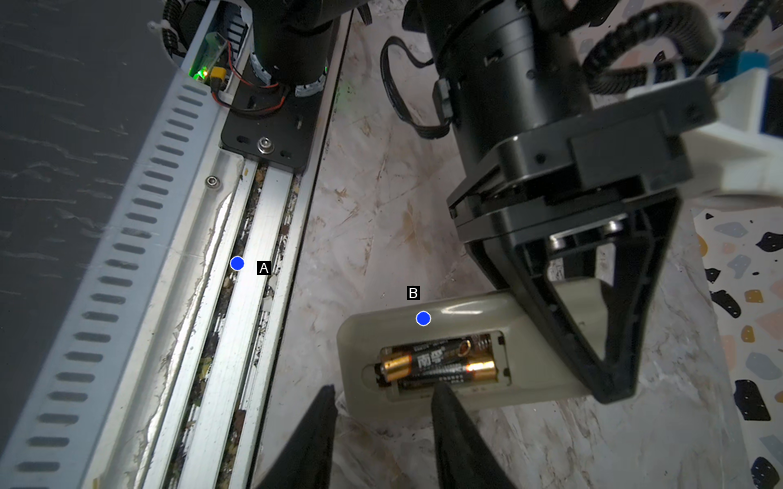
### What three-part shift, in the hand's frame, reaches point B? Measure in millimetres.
19 right / 1 up / 36 forward

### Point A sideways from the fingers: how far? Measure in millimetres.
115 left

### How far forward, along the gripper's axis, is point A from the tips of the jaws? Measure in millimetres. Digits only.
128

